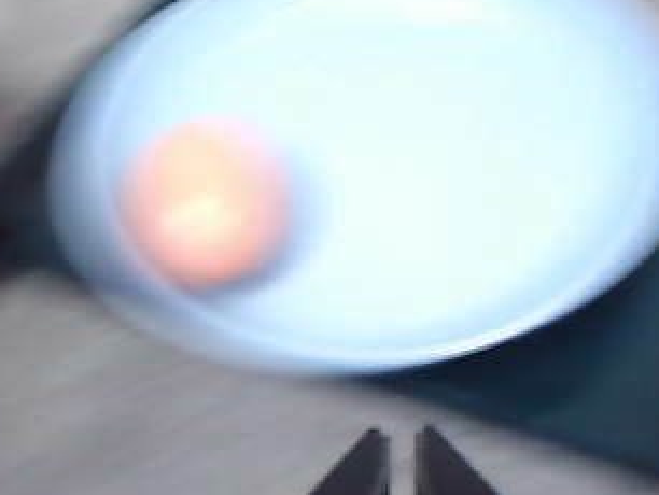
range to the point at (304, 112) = 0.358m
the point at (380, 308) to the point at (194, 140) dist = 0.076m
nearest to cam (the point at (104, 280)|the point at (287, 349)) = the point at (287, 349)
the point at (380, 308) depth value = 0.302m
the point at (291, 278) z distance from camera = 0.312m
